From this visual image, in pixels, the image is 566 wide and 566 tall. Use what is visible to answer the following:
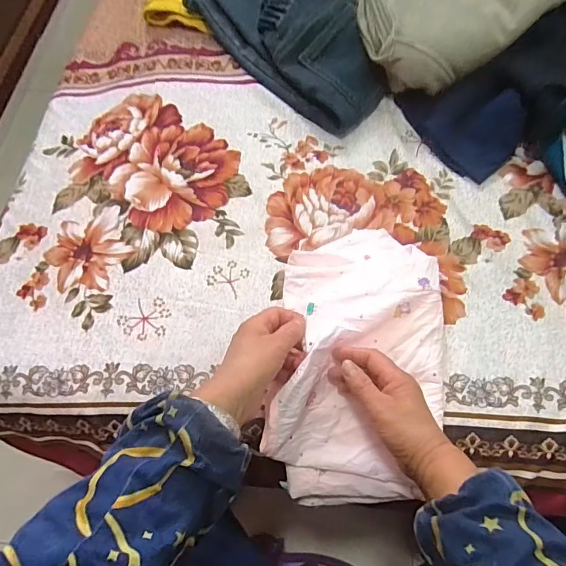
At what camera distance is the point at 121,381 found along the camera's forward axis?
50.8cm

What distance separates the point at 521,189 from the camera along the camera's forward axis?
0.56 metres

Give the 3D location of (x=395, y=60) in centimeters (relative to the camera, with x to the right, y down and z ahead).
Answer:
(15.4, -29.8, 60.4)

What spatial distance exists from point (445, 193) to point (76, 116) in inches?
21.78

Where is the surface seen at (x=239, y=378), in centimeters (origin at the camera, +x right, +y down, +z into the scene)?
(-3.5, 8.2, 37.2)

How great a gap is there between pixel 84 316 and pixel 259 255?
0.725ft

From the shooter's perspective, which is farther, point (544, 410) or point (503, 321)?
point (503, 321)

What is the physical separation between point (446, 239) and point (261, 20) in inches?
16.90

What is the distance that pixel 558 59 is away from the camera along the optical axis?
620 millimetres

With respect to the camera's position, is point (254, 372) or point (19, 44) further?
point (19, 44)

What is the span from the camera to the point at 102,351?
1.710 ft

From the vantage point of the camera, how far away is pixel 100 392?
50.7 centimetres

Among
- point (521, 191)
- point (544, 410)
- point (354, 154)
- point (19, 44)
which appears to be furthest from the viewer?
point (19, 44)

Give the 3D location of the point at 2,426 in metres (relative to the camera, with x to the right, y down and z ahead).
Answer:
(-0.334, 0.175, 0.548)

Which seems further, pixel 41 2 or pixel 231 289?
pixel 41 2

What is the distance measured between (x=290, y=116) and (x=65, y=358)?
439 millimetres

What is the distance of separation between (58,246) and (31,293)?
6.8cm

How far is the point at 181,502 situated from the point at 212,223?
1.178 ft

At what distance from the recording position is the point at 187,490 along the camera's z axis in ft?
1.05

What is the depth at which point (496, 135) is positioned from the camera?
1.961 ft

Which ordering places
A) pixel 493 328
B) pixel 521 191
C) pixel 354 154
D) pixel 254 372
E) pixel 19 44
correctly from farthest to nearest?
pixel 19 44 → pixel 354 154 → pixel 521 191 → pixel 493 328 → pixel 254 372

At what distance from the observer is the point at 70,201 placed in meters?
0.63

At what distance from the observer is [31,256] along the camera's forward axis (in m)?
0.60
